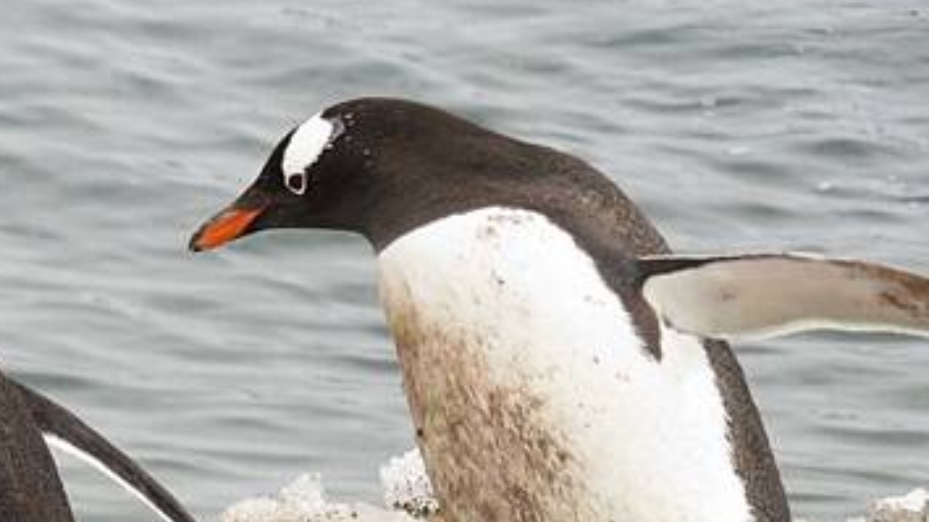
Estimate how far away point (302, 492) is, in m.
11.898
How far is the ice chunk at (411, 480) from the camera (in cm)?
1232.0
